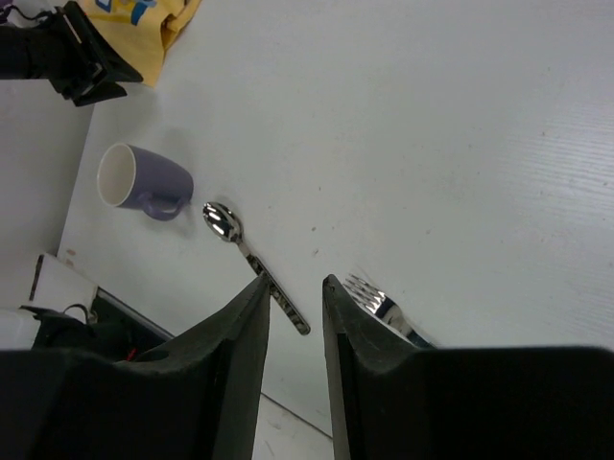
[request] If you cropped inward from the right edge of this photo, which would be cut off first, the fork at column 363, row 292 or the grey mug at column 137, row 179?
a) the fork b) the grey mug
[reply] a
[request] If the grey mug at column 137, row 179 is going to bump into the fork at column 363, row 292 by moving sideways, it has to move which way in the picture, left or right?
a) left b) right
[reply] b
